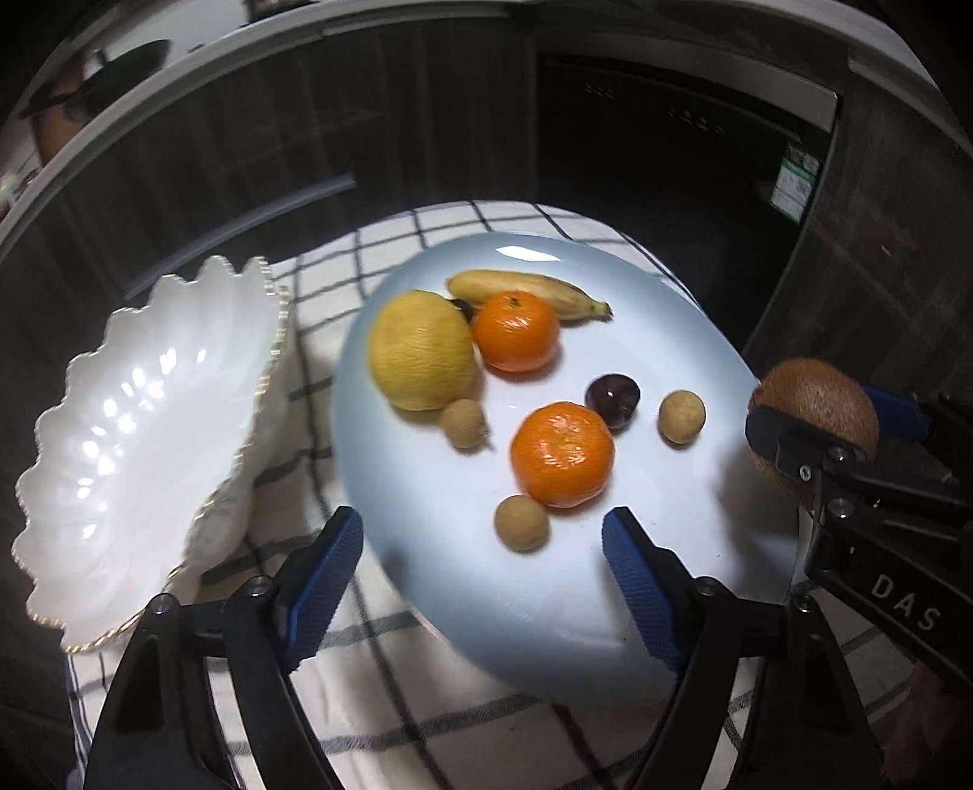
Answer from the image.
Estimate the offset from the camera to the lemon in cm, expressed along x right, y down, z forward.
(-2.8, -3.2, 16.6)
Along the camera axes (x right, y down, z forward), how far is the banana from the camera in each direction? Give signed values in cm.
(-0.5, -8.0, 22.9)
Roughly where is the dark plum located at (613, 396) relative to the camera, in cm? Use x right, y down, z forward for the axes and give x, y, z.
(6.3, -0.8, 17.4)
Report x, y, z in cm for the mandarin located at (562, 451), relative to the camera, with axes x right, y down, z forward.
(3.2, 1.5, 14.7)
